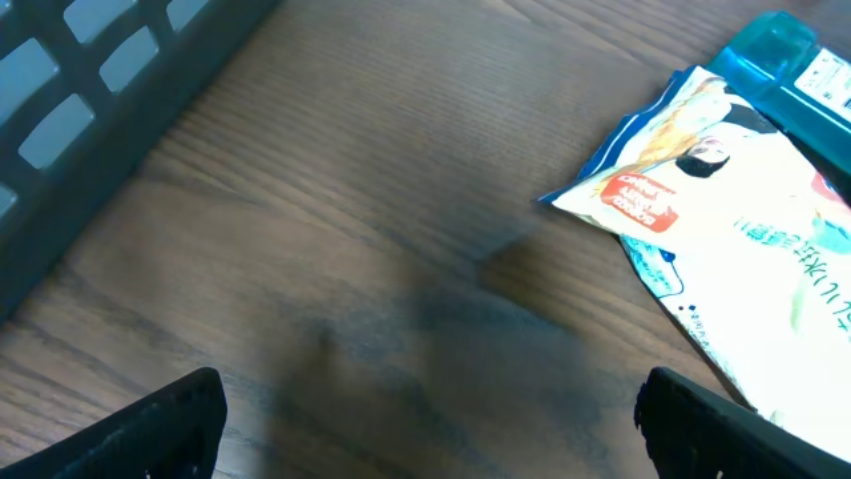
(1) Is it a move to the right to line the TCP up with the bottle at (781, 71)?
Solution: yes
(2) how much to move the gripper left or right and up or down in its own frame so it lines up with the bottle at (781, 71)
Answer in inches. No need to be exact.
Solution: 7 in to the right / 2 in up
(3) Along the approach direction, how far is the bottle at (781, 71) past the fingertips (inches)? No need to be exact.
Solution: around 6 in
